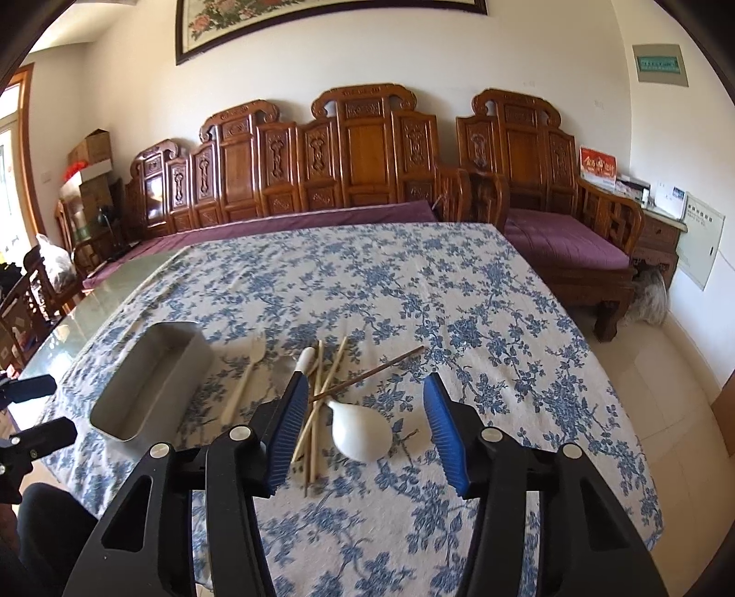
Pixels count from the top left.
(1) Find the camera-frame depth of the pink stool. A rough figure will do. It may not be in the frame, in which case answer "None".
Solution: None
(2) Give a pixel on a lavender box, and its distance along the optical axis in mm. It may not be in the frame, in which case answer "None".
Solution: None
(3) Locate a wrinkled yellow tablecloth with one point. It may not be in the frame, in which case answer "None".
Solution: None
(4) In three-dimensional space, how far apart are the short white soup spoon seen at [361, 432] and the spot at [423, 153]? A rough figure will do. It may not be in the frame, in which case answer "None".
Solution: 1325 millimetres
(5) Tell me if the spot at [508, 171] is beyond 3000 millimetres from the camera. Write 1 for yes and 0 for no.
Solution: 0
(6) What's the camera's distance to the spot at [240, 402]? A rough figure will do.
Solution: 304 millimetres
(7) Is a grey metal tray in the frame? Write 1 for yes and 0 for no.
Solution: 1
